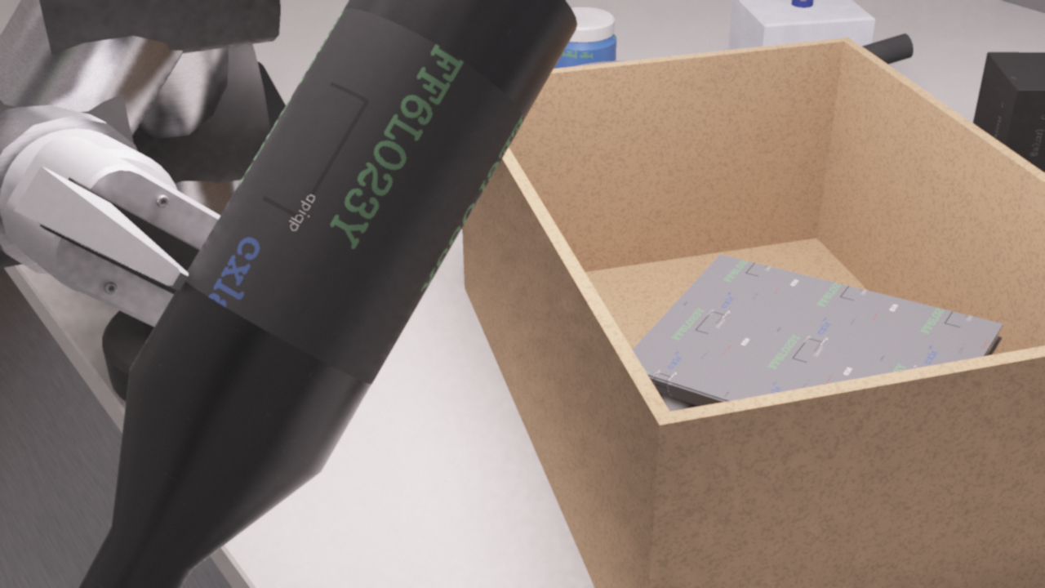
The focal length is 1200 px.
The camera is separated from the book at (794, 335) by 0.697 m.
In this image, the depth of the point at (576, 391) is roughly 0.633 m.
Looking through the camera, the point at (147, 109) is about 0.619 m away.
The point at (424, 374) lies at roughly 0.828 m from the camera.
